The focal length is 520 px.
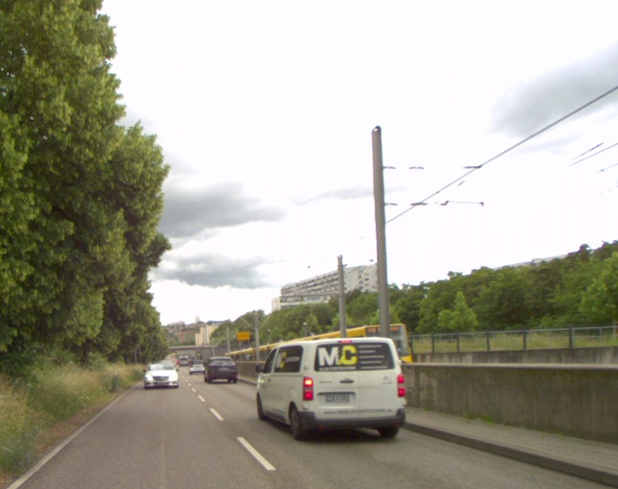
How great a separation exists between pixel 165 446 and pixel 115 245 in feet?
17.3

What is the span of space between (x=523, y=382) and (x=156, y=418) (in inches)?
345

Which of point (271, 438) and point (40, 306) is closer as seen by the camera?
point (271, 438)

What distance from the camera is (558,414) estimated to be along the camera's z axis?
355 inches

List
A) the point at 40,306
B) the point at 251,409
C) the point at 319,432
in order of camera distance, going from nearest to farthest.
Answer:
the point at 319,432 → the point at 40,306 → the point at 251,409

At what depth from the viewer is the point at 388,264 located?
14.9m

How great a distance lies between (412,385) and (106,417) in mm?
9601

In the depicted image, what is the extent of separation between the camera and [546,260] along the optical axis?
7268 cm

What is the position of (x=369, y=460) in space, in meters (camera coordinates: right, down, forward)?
(0.92, 3.33, 8.24)

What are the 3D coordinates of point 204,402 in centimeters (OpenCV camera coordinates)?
(-376, 561, 1821)

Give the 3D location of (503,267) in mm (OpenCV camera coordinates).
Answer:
(25666, 4137, 85999)

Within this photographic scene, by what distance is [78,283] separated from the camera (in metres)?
12.0

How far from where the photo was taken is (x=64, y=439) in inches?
381

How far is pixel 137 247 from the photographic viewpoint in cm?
1518

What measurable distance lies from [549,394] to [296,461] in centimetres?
400

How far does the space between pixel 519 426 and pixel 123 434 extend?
760cm

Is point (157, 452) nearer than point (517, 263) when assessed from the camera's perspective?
Yes

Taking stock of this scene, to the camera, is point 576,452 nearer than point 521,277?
Yes

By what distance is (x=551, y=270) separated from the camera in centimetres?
7112

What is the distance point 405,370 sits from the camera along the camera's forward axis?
27.2ft

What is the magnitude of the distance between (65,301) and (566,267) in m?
70.5

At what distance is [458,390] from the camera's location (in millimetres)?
11445

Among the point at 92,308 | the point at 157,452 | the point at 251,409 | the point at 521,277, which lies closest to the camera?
the point at 157,452
